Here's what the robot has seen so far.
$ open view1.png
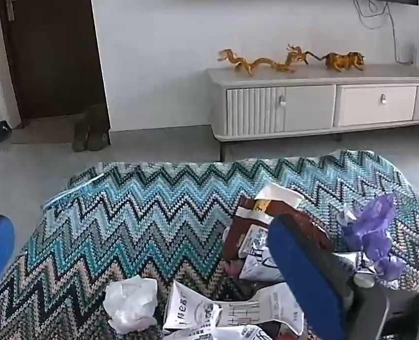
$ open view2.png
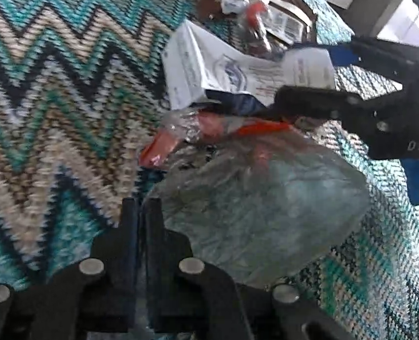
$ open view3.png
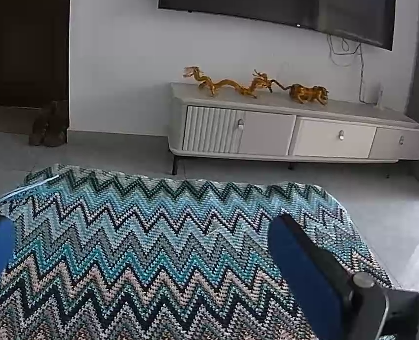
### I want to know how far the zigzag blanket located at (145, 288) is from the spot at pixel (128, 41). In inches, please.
57.1 inches

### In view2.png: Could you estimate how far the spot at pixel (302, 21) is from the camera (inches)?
I'd estimate 10.3 inches.

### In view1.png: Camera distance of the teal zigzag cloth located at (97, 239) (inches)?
Around 14.9 inches.

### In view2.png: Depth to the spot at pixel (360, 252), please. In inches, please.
Roughly 7.6 inches from the viewpoint.

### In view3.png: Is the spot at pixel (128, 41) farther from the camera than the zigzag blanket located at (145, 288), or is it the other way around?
The more distant is the spot at pixel (128, 41).

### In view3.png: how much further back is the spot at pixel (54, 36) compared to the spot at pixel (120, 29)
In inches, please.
I'd say 17.6 inches.

